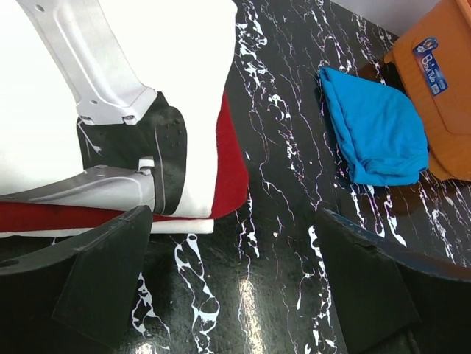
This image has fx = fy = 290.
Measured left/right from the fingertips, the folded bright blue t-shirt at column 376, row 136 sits 0.217 metres to the right.
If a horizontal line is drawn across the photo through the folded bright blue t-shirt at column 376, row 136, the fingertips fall below it.
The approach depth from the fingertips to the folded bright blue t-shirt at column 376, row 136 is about 0.258 metres.
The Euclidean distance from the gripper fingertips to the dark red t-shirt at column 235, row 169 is 0.081 metres.
